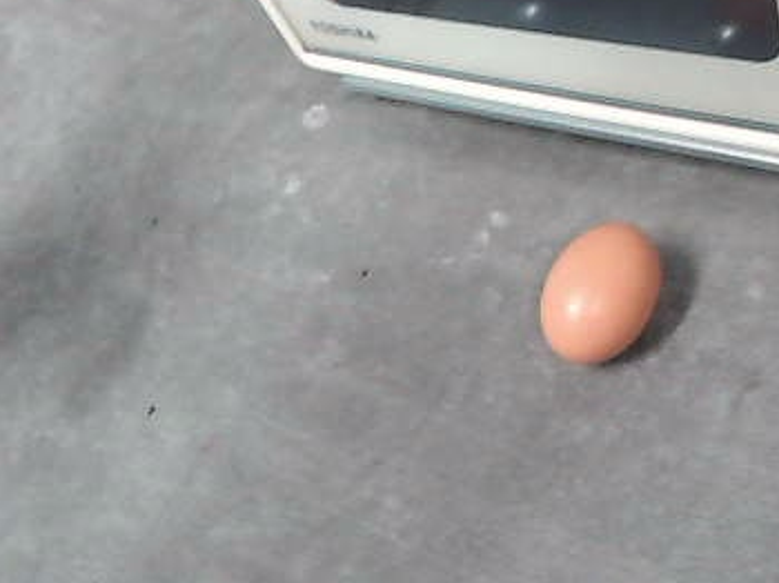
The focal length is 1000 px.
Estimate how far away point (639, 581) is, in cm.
35.7
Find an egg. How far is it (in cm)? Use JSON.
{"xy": [606, 279], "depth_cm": 37.4}
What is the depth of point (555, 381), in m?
0.409
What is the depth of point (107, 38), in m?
0.646
